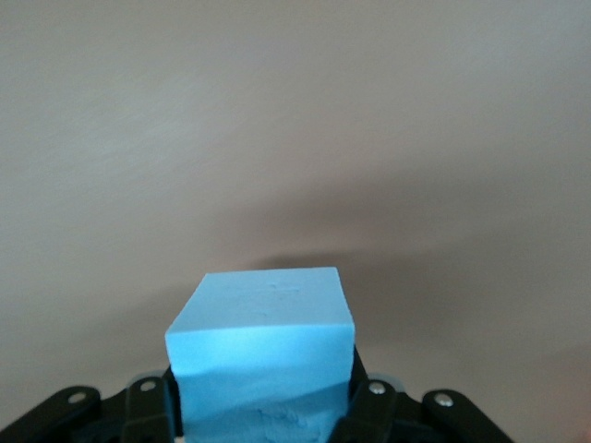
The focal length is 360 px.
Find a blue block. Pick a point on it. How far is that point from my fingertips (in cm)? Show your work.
Where the fingertips would meet: pixel (274, 353), depth ≈ 16.4 cm
Blue block: pixel (261, 341), depth ≈ 11.5 cm
Ahead = object depth − fingertip depth = 11.5 − 16.4 = -4.9 cm
Right of the fingertips ≈ -0.1 cm
Down from the fingertips ≈ -2.2 cm
Straight-line distance = √(ahead² + right² + down²) = √((-4.9)² + (-0.1)² + (-2.2)²) = 5.4 cm
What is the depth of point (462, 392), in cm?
24.9
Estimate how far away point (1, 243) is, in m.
0.214
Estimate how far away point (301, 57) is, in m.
0.210
